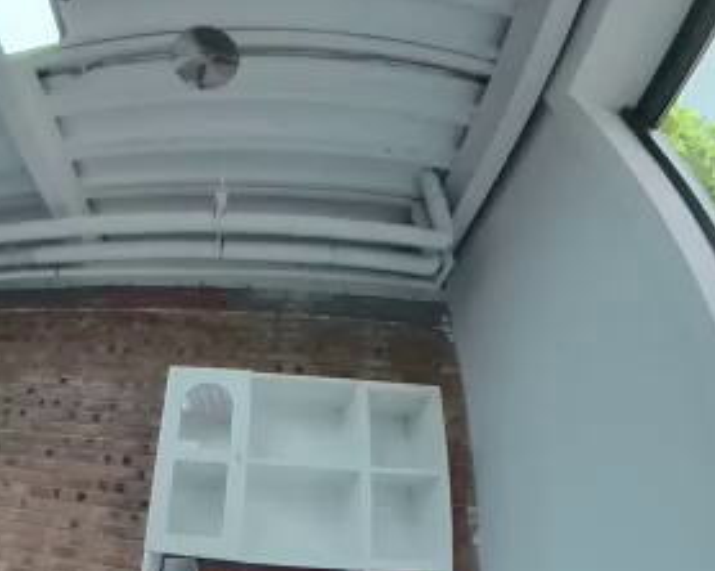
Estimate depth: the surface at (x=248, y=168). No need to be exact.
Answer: The camera is 75 in from the surface at (x=248, y=168).
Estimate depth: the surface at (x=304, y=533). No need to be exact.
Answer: The camera is 49 in from the surface at (x=304, y=533).
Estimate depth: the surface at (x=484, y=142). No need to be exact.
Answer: The camera is 70 in from the surface at (x=484, y=142).
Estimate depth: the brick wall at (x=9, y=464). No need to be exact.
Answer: The camera is 42 in from the brick wall at (x=9, y=464).
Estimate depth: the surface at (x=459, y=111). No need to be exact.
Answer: The camera is 73 in from the surface at (x=459, y=111).
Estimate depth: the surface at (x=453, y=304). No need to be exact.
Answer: The camera is 87 in from the surface at (x=453, y=304).
